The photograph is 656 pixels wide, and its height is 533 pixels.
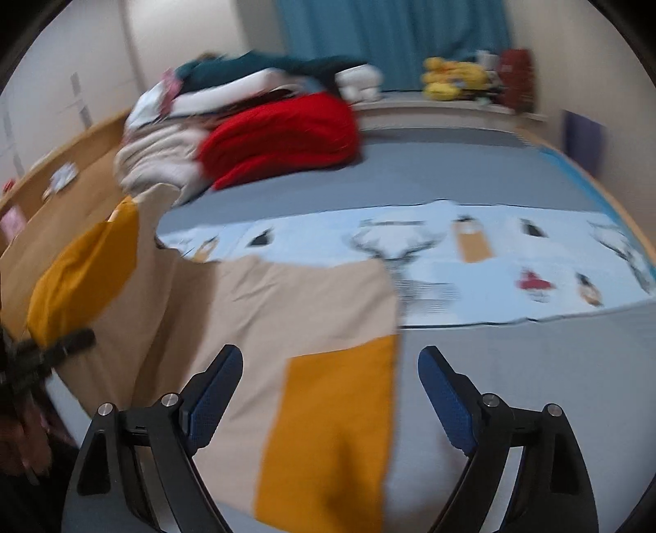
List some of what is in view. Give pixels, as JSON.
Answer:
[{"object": "pale blue printed cloth", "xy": [512, 254]}, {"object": "blue curtain", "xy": [393, 37]}]

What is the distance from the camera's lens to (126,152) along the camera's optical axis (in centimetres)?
83.1

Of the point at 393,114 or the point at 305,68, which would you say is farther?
the point at 393,114

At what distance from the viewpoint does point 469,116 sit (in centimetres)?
85.2

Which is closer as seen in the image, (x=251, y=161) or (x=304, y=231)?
(x=304, y=231)

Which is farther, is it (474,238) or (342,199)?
(342,199)

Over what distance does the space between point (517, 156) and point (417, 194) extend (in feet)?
1.337

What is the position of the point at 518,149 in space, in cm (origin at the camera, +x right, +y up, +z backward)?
(61.8, 41.9, -56.4)

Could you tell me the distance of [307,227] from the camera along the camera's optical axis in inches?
21.38

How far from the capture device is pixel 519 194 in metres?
0.410

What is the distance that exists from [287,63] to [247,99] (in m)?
0.220

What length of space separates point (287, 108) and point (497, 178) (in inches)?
25.21

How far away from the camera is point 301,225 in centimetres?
55.6

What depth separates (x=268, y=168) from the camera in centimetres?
81.4

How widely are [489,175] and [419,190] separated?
0.201 meters

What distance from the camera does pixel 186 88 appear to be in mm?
752

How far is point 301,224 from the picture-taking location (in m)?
0.556

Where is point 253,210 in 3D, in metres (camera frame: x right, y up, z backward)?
(-0.217, 0.201, -0.703)
